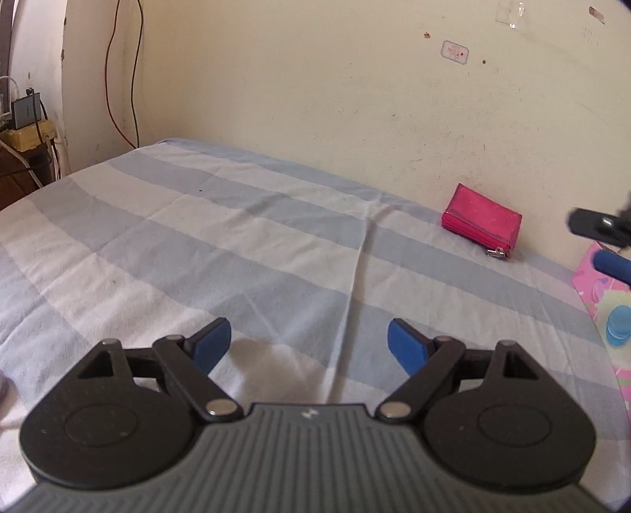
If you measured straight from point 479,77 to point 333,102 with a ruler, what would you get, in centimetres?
~20cm.
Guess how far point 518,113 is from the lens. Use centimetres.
~28cm.
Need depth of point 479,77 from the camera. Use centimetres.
~27cm.
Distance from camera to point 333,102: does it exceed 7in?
Yep.
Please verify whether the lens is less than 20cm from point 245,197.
Nope.
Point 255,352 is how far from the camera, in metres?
~0.16m.
